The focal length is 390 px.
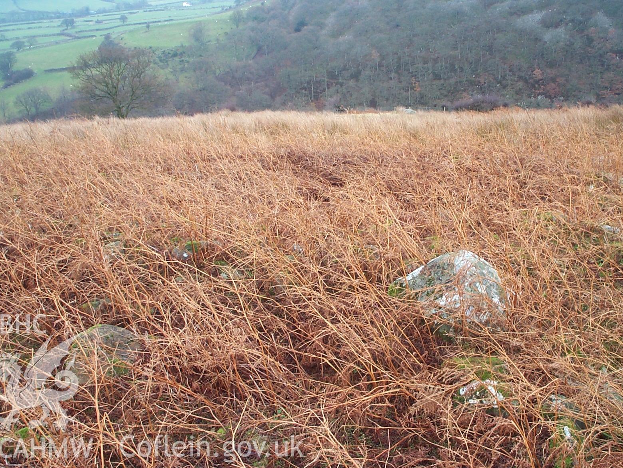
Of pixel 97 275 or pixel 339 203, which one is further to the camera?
pixel 339 203

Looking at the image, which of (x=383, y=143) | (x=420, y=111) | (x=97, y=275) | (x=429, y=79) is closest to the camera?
(x=97, y=275)

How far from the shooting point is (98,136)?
655 centimetres

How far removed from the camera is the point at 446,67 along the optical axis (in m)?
43.2

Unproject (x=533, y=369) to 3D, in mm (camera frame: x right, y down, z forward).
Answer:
(1108, 675, 1883)

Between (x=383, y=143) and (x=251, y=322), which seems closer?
(x=251, y=322)

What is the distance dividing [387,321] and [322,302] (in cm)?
46

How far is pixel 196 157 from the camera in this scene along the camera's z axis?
5453mm

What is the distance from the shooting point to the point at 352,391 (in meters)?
1.82

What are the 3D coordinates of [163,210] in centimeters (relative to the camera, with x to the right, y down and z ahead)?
(-130, -21, 346)

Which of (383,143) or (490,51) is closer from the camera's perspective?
(383,143)

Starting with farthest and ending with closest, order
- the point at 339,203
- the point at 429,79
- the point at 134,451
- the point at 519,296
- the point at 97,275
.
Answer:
the point at 429,79
the point at 339,203
the point at 97,275
the point at 519,296
the point at 134,451

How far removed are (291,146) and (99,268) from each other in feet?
12.7

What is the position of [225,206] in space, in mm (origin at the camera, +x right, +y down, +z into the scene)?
(-766, -241, 3476)

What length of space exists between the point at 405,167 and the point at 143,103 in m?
14.0

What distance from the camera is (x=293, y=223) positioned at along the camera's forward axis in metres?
3.15

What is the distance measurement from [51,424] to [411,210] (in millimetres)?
3093

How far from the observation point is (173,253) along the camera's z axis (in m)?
3.05

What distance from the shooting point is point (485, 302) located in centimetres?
221

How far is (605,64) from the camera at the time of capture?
35658 millimetres

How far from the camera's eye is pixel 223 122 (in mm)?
8195

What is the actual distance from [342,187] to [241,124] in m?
4.53

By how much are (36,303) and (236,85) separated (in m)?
46.5
